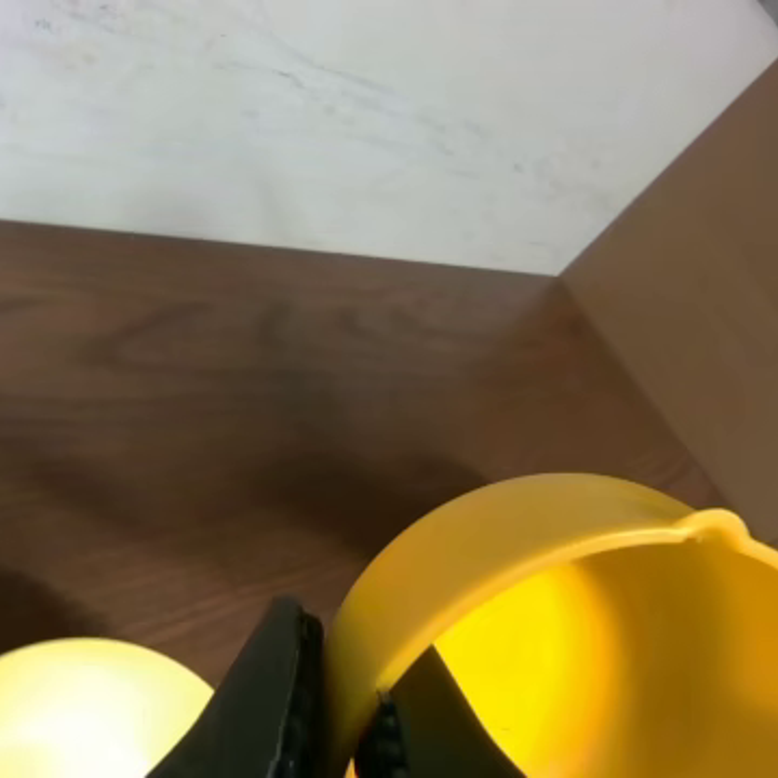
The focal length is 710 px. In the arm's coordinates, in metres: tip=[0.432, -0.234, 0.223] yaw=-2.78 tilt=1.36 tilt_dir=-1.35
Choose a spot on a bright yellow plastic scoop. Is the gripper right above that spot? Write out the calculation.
Bright yellow plastic scoop: at (651, 649)
Going straight down, the gripper lands at: (338, 638)
Gap right in the picture: about 0.042 m
Gap up in the picture: about 0.002 m
Picture right, in the arm's axes = (cos(yaw), sin(yaw)) = (cos(-2.78), sin(-2.78)) = (-0.935, -0.354)
Picture up, in the arm's axes = (-sin(yaw), cos(yaw)) = (0.354, -0.935)
Move = gap right * picture right + gap up * picture up = 0.042 * (-0.935, -0.354) + 0.002 * (0.354, -0.935) = (-0.039, -0.017) m
Goal = tip + move = (0.432, -0.234) + (-0.039, -0.017) = (0.393, -0.251) m
Length of the move = sqrt((-0.039)^2 + (-0.017)^2) = 0.043 m
Lined up (within 0.02 m)? 0.043 >= 0.02, so no
